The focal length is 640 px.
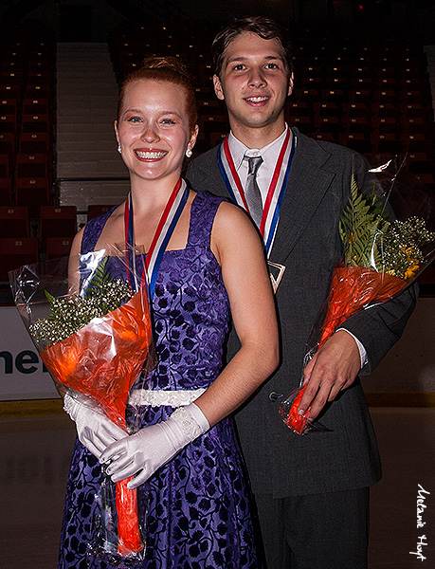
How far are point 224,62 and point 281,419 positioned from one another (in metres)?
1.05

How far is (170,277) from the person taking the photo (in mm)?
1459

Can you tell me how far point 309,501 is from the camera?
5.57 ft

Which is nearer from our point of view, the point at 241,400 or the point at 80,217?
the point at 241,400

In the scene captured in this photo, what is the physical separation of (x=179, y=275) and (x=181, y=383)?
0.24 meters

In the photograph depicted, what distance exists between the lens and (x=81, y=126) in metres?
9.72

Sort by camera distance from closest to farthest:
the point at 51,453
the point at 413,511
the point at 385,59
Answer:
the point at 413,511 → the point at 51,453 → the point at 385,59

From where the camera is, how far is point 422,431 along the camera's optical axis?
190 inches

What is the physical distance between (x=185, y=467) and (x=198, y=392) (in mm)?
167

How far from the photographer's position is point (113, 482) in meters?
1.35

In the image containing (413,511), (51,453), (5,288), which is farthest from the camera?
(5,288)

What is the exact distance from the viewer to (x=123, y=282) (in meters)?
1.37

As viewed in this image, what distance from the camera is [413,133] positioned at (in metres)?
8.95

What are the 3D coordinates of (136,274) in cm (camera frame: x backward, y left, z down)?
(-136, 17, -2)

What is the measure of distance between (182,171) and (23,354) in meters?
3.69

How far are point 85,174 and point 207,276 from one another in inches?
301

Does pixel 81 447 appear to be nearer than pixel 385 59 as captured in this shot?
Yes

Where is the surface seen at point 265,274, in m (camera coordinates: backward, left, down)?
(-1.41, -0.11, -0.02)

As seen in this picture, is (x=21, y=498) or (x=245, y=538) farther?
(x=21, y=498)

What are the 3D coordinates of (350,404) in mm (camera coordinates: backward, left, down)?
(-1723, -356, 322)

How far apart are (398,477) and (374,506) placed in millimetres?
475

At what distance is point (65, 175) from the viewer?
28.7 feet

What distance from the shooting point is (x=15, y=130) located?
8578 mm
